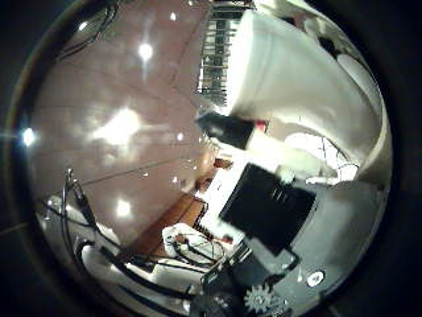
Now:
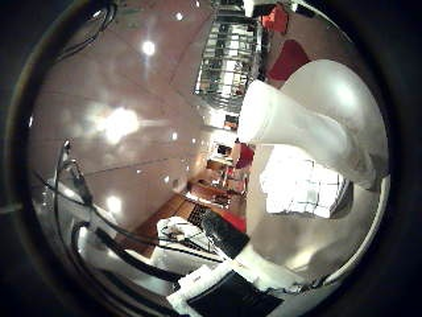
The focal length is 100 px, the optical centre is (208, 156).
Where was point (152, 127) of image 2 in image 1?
[155, 129]
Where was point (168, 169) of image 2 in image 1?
[175, 170]
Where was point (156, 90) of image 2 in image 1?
[157, 92]
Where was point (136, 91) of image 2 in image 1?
[137, 95]
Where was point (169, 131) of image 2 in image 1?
[173, 132]
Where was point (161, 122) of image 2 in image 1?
[164, 123]
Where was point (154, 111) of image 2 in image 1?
[156, 113]
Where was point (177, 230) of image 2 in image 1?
[181, 239]
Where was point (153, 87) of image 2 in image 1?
[154, 90]
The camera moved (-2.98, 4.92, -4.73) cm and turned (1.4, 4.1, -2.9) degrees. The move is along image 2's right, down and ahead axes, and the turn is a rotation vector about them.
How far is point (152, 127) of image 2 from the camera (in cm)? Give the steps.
Match in image 1: (155, 129)
Lens distortion: too large to triangulate
Estimated depth ≈ 248.3 cm
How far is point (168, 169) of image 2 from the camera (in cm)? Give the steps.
Match in image 1: (175, 170)
Lens distortion: small
With the camera's turn undone = (175, 170) rotated by (-1.4, -4.1, 2.9) degrees = (166, 171)
Disparity in x = 166 − 168 = -2 px, too small to triangulate
Estimated depth ≈ 376.0 cm
